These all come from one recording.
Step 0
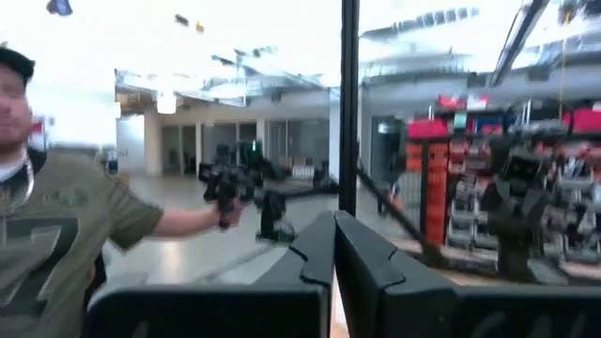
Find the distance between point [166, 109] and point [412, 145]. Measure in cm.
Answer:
404
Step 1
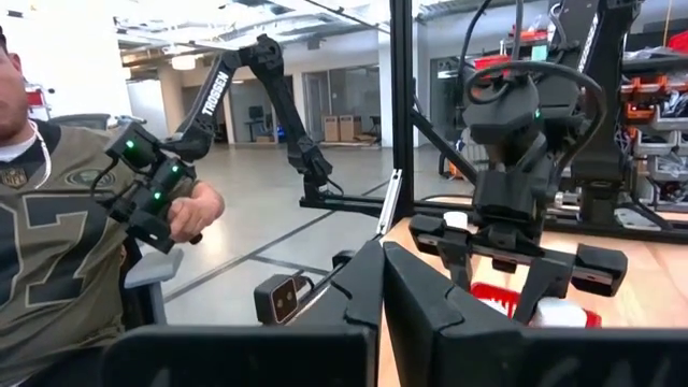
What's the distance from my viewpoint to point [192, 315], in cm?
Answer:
191
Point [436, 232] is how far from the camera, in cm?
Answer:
36
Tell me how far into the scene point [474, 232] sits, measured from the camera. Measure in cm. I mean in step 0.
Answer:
199
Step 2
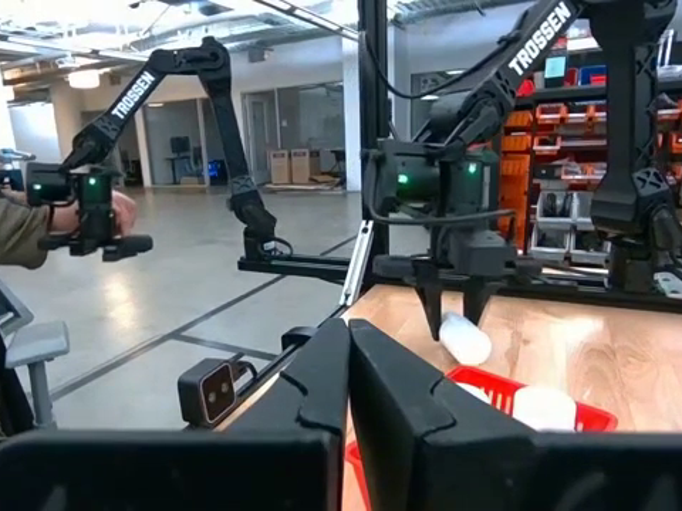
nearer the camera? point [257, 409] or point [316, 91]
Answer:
point [257, 409]
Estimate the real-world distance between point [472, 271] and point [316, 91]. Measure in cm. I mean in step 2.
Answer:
508
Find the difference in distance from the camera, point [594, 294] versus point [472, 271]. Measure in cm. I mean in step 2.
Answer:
18
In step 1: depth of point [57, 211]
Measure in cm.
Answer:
54
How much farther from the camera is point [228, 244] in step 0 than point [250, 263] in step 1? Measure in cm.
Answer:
91
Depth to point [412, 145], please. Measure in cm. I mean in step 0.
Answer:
263
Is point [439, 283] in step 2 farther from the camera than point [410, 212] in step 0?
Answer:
No
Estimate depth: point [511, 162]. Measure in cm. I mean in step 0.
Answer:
52
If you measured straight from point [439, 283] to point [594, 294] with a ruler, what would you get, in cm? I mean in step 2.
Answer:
27
